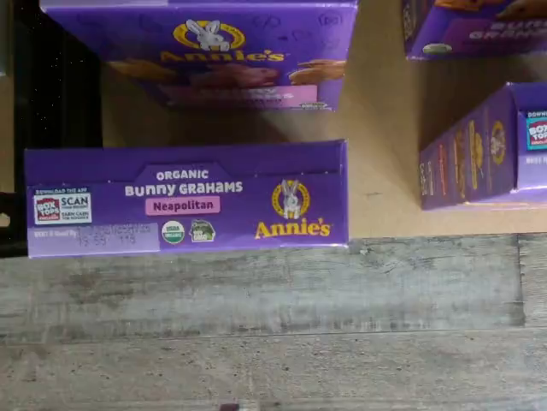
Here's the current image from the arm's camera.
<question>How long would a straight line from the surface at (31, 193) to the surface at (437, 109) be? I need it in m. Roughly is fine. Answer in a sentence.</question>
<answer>Taking depth into account, the surface at (31, 193) and the surface at (437, 109) are 0.30 metres apart.</answer>
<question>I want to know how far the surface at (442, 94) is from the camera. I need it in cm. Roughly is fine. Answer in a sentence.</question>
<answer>From the lens, the surface at (442, 94) is about 41 centimetres away.</answer>
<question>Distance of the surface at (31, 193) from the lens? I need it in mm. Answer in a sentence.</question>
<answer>In camera coordinates, the surface at (31, 193) has a depth of 220 millimetres.</answer>
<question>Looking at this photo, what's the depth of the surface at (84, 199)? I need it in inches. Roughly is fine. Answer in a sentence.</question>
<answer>The distance from the camera to the surface at (84, 199) is 9 inches.</answer>
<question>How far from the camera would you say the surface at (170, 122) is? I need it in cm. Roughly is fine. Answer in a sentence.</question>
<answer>The depth of the surface at (170, 122) is 42 centimetres.</answer>
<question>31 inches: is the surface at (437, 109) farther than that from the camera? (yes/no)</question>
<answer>No.</answer>
